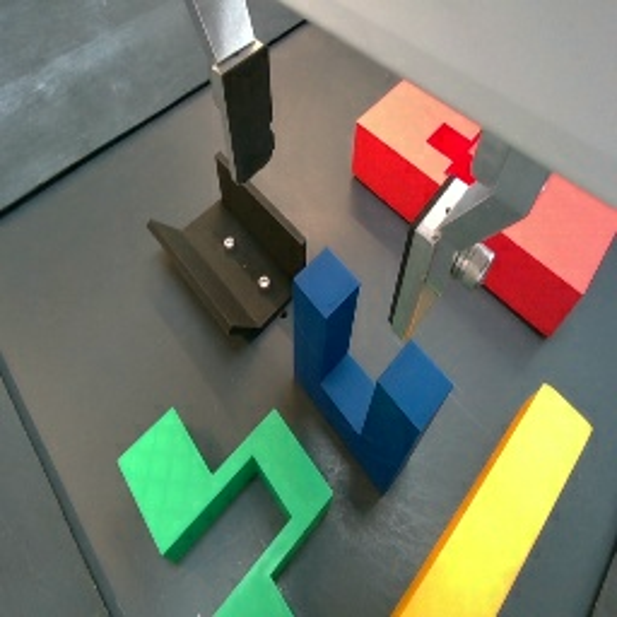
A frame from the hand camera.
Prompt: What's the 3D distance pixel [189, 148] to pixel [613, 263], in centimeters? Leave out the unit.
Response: 45.8

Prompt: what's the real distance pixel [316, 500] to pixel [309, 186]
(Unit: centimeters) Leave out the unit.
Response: 25.6

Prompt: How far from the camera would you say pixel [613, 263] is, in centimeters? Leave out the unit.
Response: 36.9

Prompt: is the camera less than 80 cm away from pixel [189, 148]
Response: Yep

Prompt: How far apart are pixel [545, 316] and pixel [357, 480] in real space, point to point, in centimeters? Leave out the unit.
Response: 19.4

